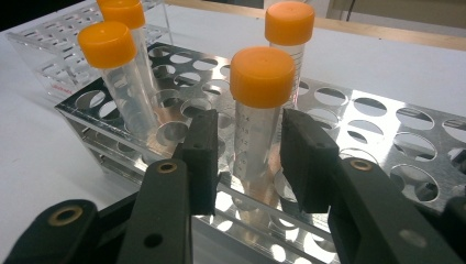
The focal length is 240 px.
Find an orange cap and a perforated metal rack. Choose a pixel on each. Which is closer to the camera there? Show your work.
Orange cap: at (263, 64), depth ~ 6.7 cm
Perforated metal rack: at (408, 136), depth ~ 12.3 cm
Compare the depths: 6.7 < 12.3
Closer: orange cap
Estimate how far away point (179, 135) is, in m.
0.127
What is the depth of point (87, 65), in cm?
24.6
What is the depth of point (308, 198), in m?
0.079
